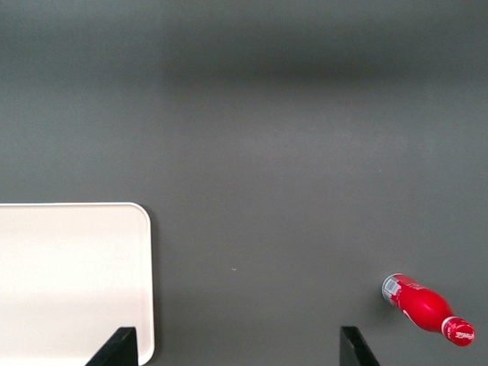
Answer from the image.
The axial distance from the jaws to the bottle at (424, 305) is 27.4 cm.
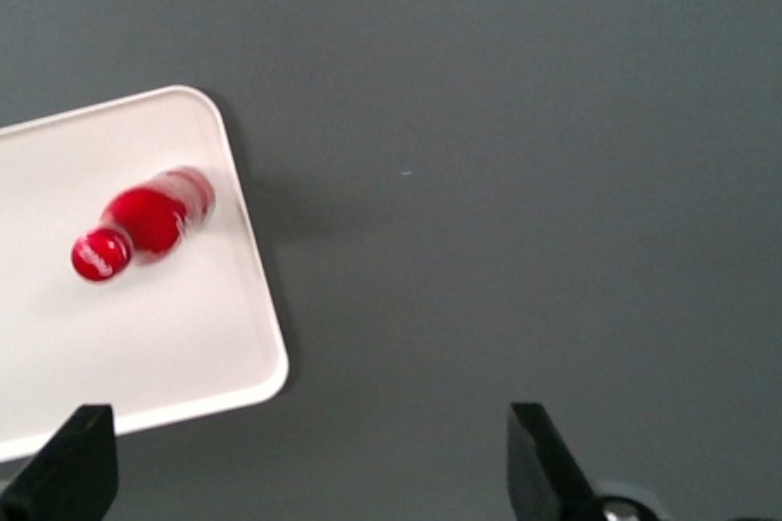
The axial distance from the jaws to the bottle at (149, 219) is 25.4 cm.
